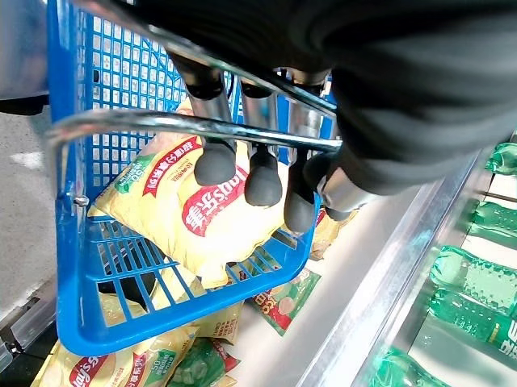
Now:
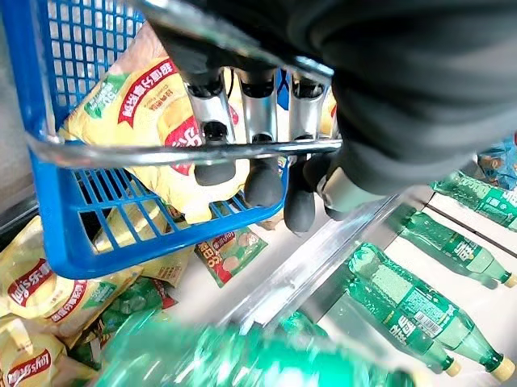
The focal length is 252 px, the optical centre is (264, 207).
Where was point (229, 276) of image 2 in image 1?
[288, 321]
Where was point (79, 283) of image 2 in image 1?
[138, 356]
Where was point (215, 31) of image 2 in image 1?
moved
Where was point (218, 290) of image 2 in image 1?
[279, 341]
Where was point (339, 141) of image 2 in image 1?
on the gripper
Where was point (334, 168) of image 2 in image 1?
on the gripper
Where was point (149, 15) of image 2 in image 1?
moved
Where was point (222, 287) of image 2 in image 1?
[283, 336]
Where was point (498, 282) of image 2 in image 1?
out of view
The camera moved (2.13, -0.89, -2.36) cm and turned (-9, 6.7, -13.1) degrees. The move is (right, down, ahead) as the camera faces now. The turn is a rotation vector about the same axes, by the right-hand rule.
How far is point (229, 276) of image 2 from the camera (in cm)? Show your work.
Same point in image 1: (288, 321)
Lens distortion: small
Without the rotation = (288, 321) rotated by (9, -6.7, 13.1) degrees = (237, 276)
Shift in x = 237 − 229 = 8 px, too small to triangulate
Estimated depth ≈ 52.5 cm
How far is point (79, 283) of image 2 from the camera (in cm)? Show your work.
Same point in image 1: (138, 356)
Lens distortion: small
Without the rotation = (138, 356) rotated by (9, -6.7, 13.1) degrees = (82, 281)
Shift in x = 82 − 79 = 3 px, too small to triangulate
Estimated depth ≈ 37.7 cm
